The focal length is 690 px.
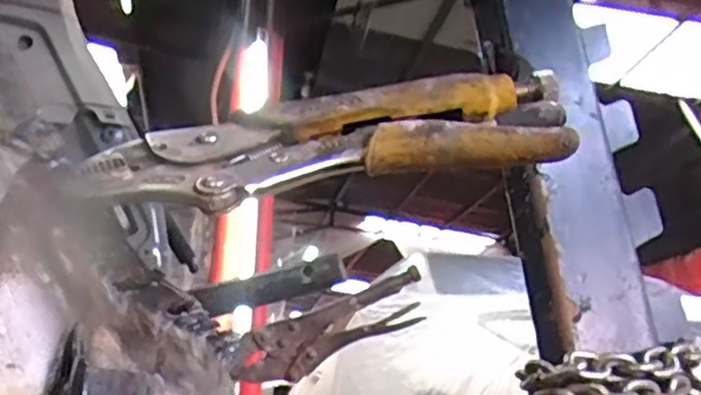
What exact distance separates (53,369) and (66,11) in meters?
1.33

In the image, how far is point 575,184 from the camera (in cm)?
75.9

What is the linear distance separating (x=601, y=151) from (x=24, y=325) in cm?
66.2

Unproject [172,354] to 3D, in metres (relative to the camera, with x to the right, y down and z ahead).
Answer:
(-0.096, 0.085, 0.373)

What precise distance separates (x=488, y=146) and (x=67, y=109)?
4.237 feet

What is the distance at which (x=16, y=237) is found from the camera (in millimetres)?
248

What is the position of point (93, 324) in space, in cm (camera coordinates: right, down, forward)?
(-11.0, 5.5, 29.5)

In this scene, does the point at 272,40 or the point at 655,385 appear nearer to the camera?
the point at 655,385

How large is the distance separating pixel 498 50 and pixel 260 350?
16.59 inches

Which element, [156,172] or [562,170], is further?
[562,170]

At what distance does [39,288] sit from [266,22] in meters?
2.40

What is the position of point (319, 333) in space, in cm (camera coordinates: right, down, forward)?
(-3.1, 13.6, 69.2)

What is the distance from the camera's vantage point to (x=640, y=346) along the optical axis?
70.3 centimetres

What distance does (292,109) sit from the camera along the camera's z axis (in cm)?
29.6

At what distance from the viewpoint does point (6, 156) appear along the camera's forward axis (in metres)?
0.25

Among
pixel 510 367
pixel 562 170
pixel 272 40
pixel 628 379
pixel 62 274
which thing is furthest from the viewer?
pixel 272 40

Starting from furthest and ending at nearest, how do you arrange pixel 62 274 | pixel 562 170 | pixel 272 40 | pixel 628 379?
pixel 272 40 > pixel 562 170 > pixel 628 379 > pixel 62 274

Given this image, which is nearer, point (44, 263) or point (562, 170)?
point (44, 263)

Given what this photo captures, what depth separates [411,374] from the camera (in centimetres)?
229.9

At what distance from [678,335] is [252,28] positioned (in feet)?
6.92

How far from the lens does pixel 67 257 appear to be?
281 mm

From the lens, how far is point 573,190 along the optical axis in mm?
758

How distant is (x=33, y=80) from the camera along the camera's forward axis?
1.44 meters
